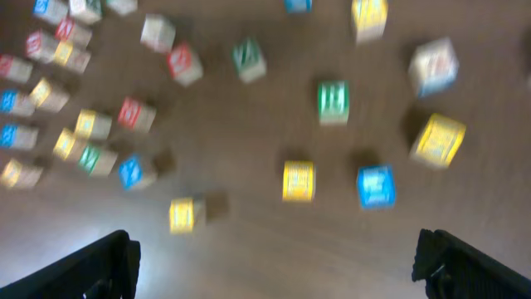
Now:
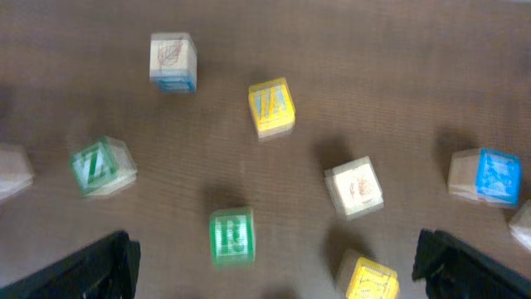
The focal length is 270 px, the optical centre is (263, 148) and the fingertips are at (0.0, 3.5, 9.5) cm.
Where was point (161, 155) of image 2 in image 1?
[284, 55]
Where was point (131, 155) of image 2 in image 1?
[264, 54]
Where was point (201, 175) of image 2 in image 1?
[311, 69]
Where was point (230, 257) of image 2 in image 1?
[330, 112]
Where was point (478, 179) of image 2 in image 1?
out of view
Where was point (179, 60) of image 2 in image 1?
out of view
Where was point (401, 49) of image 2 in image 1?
out of view
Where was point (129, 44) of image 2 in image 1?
out of view
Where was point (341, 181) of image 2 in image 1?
[422, 58]
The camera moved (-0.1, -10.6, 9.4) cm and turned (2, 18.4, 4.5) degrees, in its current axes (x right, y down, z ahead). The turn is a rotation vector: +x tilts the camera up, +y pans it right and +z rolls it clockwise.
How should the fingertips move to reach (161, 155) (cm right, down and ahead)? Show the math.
In image 1: (284, 55)
Lens distortion: small
Corrected for the turn = (284, 55) rotated by (-2, -18.4, -4.5) degrees = (189, 65)
Disparity in y = 65 - 155 = -90 px
Pixels from centre = 65 - 148 = -83 px
Depth = (focal length * move down - pixels from centre * move ahead) / disparity = (270 * (-10.6) - (-83) * 9.4) / (-90) = (-2862 - (-780.2)) / (-90) = -2081.8 / (-90) = 23.1 cm
Right of the camera = (x - centre x) * depth / focal length = (161 - 263) * 23.1 / 270 = -8.7 cm
Down from the camera = (y - centre y) * depth / focal length = (155 - 148) * 23.1 / 270 = 0.6 cm
Offset = (right, down, depth) - fingertips = (-8.7, 0.6, 23.1) - (0.0, 3.5, 9.5) = (-8.7, -2.9, 13.6) cm
If I closed now, would that point be between the fingertips? no
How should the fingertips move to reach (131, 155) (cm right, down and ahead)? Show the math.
In image 1: (264, 54)
Lens distortion: small
Corrected for the turn = (264, 54) rotated by (-2, -18.4, -4.5) degrees = (167, 63)
Disparity in y = 63 - 155 = -92 px
Pixels from centre = 63 - 148 = -85 px
Depth = (focal length * move down - pixels from centre * move ahead) / disparity = (270 * (-10.6) - (-85) * 9.4) / (-92) = (-2862 - (-799)) / (-92) = -2063 / (-92) = 22.4 cm
Right of the camera = (x - centre x) * depth / focal length = (131 - 263) * 22.4 / 270 = -11.0 cm
Down from the camera = (y - centre y) * depth / focal length = (155 - 148) * 22.4 / 270 = 0.6 cm
Offset = (right, down, depth) - fingertips = (-11.0, 0.6, 22.4) - (0.0, 3.5, 9.5) = (-11.0, -2.9, 12.9) cm
If I closed now, would that point be between the fingertips? no
